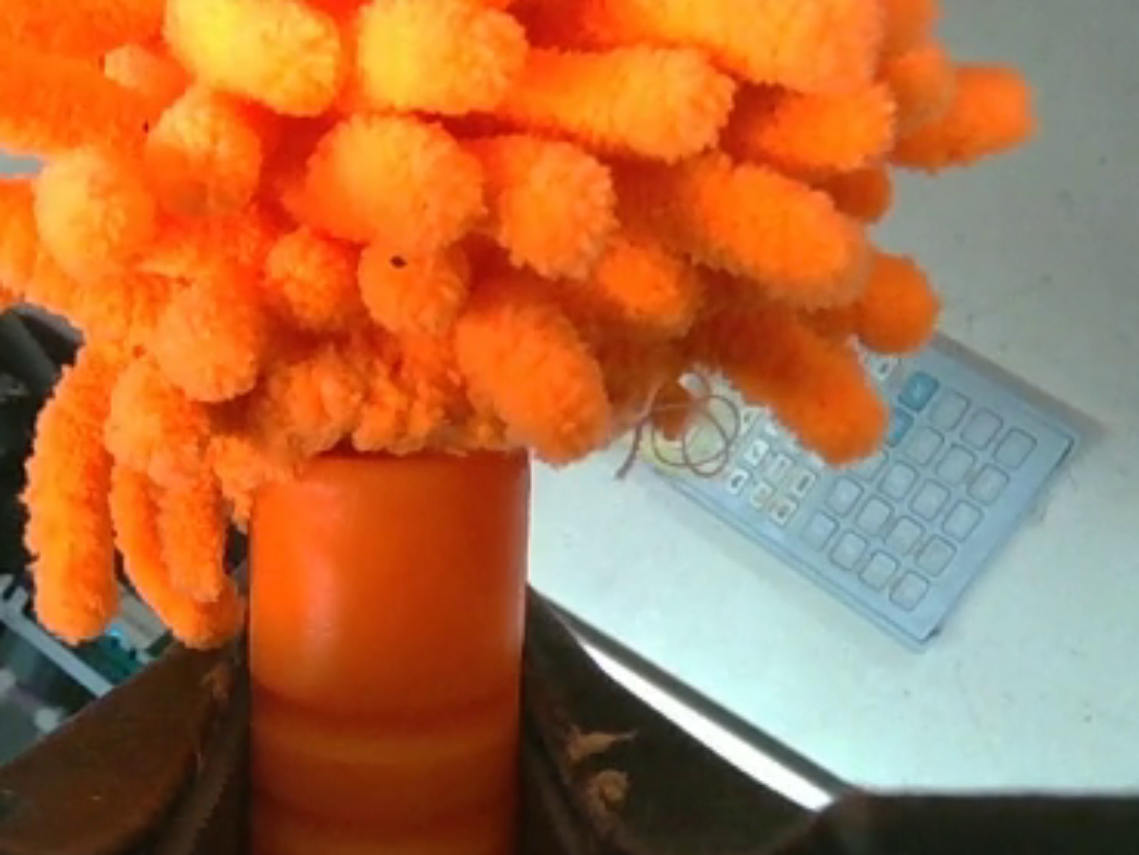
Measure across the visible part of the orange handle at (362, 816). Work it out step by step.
Real size ≈ 2.3 cm
Edge pixels: (254, 816), (513, 816)
Apparent size = 513 − 254 = 259 px
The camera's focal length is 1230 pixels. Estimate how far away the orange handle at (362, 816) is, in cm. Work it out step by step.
Depth = focal length × real size / apparent size = 1230 × 2.3 / 259 = 10.9 cm
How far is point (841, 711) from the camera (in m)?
0.388
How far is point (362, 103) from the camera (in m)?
0.090
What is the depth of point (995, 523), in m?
0.362
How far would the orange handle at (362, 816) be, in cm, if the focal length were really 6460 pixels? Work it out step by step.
Depth = focal length × real size / apparent size = 6460 × 2.3 / 259 = 57.4 cm
